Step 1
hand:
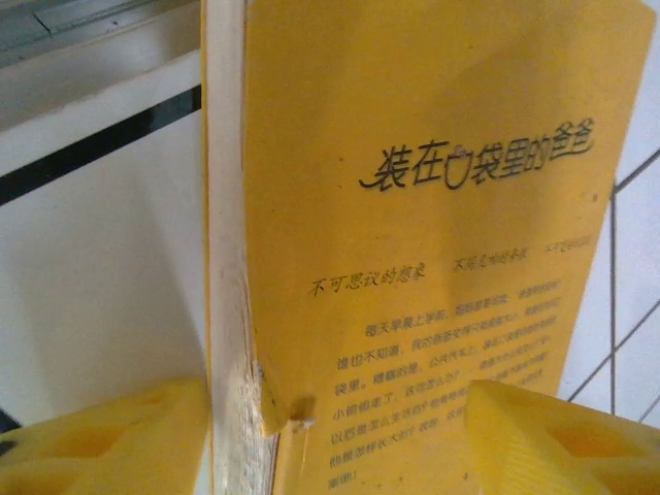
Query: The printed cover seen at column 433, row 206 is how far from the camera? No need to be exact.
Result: 9 cm
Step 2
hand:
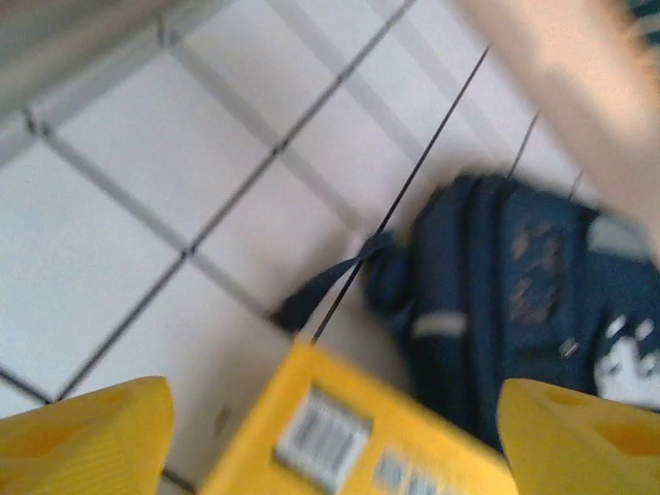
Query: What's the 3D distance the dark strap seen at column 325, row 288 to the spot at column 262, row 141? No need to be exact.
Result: 11 cm
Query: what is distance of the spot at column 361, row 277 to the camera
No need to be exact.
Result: 30 cm
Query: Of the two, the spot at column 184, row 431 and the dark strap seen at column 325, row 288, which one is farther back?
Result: The dark strap seen at column 325, row 288
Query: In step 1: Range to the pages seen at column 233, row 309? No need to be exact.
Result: 8 cm
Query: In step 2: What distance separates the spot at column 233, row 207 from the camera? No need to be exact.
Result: 26 cm
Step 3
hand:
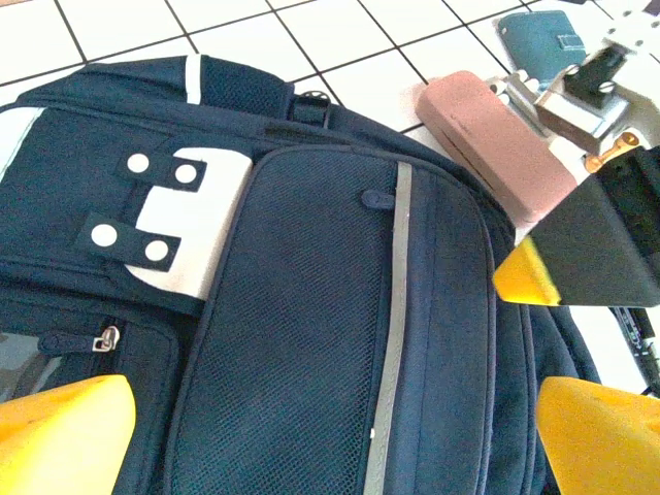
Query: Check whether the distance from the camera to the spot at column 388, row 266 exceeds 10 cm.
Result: Yep
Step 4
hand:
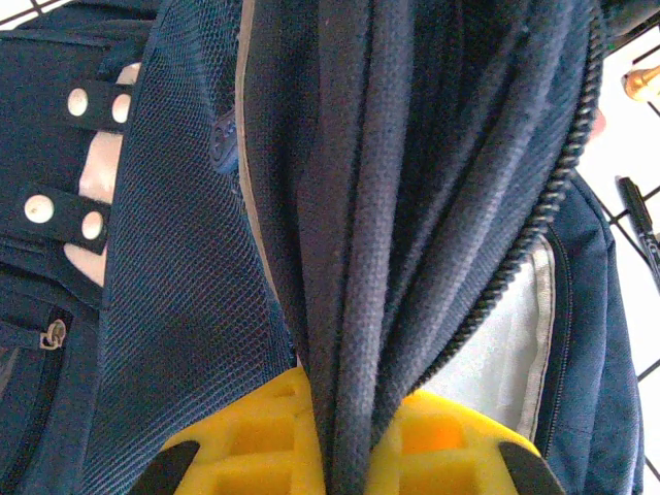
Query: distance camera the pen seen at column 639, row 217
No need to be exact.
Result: 32 cm
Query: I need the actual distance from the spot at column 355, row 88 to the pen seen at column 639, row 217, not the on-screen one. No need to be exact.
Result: 35 cm
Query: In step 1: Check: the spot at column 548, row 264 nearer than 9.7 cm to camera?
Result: Nope
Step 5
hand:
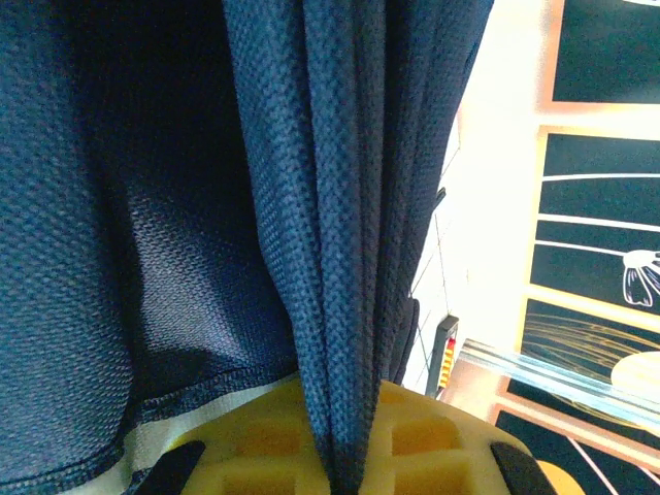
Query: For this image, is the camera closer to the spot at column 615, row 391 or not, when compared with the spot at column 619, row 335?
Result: Nope
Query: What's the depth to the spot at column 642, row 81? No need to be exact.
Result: 42 cm
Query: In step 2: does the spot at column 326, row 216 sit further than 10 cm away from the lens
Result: Yep
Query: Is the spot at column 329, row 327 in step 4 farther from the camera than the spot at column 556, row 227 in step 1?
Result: Nope
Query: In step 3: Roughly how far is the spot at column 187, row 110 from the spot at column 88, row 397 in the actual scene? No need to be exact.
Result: 27 cm
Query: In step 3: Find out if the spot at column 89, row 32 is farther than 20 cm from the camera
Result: Yep
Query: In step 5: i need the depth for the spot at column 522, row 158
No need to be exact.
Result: 55 cm
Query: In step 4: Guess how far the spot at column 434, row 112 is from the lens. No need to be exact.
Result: 7 cm
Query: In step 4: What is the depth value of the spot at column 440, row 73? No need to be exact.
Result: 7 cm
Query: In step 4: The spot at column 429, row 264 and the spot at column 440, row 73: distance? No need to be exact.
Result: 3 cm
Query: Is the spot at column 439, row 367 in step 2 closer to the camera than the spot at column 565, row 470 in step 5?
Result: Yep
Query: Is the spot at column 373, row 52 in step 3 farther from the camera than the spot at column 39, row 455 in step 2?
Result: Yep
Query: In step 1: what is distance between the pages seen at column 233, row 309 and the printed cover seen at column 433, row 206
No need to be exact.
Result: 5 cm
